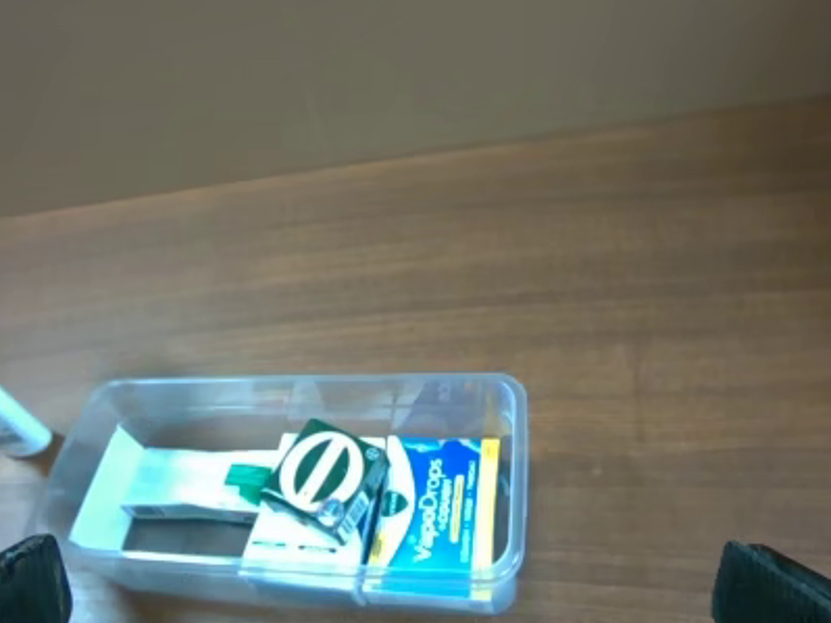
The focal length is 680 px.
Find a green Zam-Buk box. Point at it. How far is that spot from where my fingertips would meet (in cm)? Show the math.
Where the fingertips would meet: pixel (407, 570), depth ~ 9.5 cm
Green Zam-Buk box: pixel (323, 482), depth ~ 43.4 cm
Forward = object depth - fingertip depth = 43.4 - 9.5 = 33.9 cm
Right of the fingertips ~ -5.4 cm
Down from the fingertips ~ 6.8 cm
Total distance = sqrt(forward**2 + right**2 + down**2) = sqrt(33.9**2 + (-5.4)**2 + 6.8**2) = 35.0 cm
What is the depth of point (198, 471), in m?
0.505
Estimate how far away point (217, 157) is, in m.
0.769
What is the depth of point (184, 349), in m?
0.638
